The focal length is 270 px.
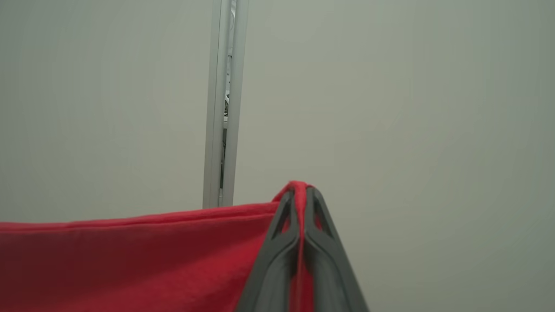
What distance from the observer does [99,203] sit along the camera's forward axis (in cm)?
72.0

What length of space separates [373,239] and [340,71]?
1.239ft

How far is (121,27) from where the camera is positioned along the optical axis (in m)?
0.681

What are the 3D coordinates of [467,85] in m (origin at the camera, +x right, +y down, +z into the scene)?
(0.383, -0.144, 0.516)

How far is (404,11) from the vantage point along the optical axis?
532mm

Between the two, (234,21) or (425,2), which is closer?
(425,2)

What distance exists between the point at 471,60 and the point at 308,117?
34.6 centimetres

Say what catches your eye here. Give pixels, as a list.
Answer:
- red fabric (115,272)

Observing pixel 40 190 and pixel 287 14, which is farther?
pixel 40 190

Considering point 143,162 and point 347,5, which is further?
point 143,162

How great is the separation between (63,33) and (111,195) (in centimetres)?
42.2

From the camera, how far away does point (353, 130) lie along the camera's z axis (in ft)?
1.897

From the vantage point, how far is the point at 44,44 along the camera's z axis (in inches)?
28.51

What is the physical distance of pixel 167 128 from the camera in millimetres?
672

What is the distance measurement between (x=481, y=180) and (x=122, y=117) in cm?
83.6

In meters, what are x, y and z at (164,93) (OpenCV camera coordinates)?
(-0.266, -0.147, 0.668)

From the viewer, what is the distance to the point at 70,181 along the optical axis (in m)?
0.733

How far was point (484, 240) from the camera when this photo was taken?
52.2 cm
